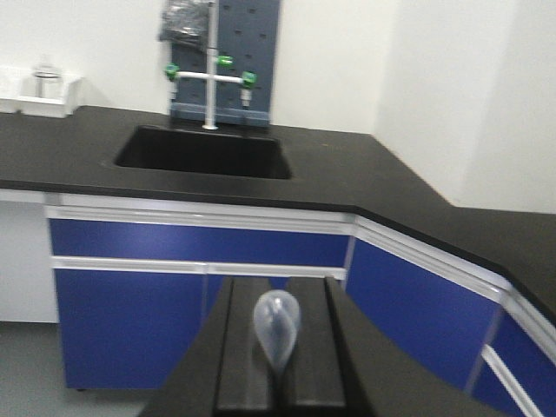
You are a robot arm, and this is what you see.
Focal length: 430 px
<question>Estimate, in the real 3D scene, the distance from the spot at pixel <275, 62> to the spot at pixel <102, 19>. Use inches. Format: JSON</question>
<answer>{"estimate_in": 24.6}</answer>
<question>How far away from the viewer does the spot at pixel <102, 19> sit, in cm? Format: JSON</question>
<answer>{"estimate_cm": 151.8}</answer>
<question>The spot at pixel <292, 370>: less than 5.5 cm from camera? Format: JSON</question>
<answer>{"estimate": false}</answer>
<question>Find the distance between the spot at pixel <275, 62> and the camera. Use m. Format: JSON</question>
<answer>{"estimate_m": 1.623}</answer>
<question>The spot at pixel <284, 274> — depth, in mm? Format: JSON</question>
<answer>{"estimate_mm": 1151}</answer>
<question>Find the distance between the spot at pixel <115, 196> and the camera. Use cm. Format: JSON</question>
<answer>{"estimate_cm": 102.4}</answer>
